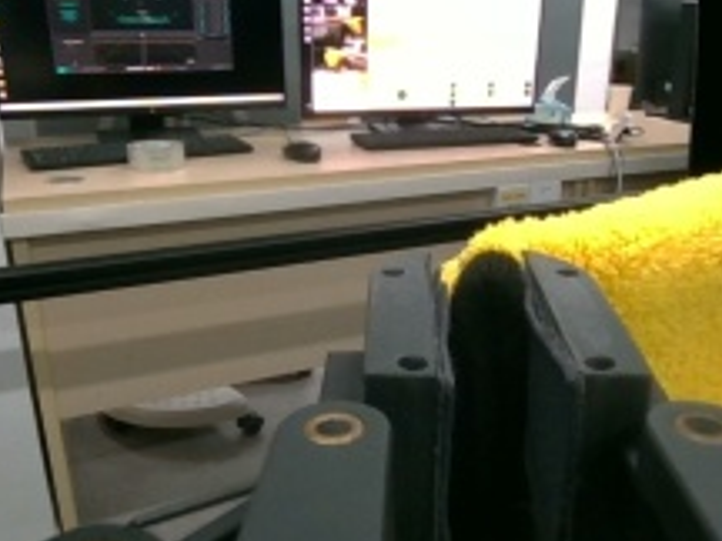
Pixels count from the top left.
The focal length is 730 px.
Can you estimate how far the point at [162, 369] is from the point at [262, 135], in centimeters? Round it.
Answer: The direct distance between the point at [262, 135] and the point at [162, 369] works out to 59 centimeters.
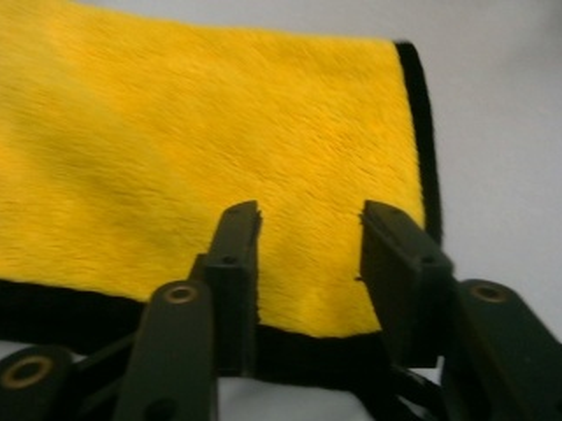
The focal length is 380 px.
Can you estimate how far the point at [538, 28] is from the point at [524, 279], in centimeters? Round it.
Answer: The direct distance between the point at [524, 279] and the point at [538, 28] works out to 16 centimeters.
